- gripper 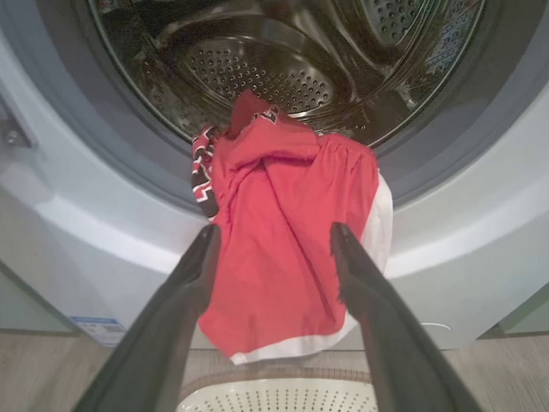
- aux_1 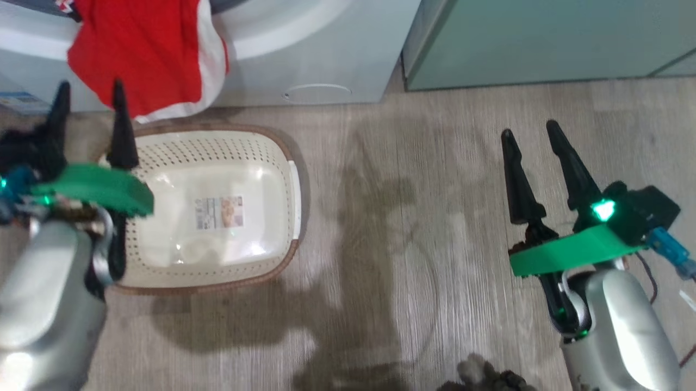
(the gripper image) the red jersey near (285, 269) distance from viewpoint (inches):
9
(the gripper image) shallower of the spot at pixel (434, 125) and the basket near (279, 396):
spot at pixel (434, 125)
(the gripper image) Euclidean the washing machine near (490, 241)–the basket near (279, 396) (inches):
12
